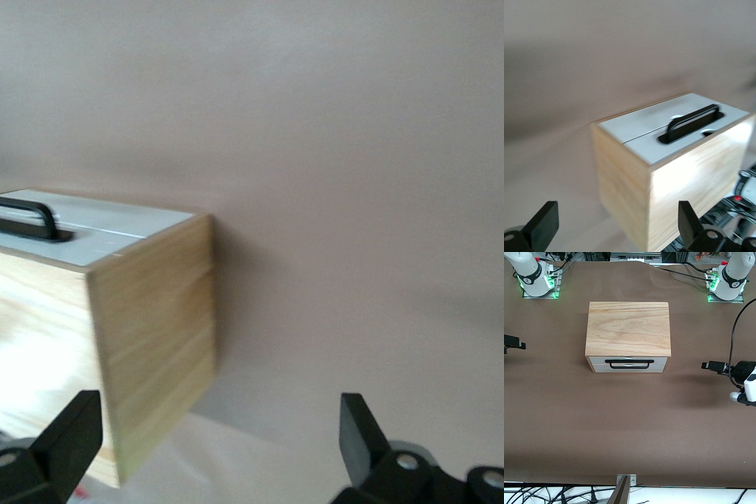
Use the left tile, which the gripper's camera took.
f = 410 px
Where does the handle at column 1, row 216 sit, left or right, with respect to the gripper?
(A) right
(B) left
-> (B) left
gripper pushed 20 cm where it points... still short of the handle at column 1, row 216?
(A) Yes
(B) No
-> (A) Yes
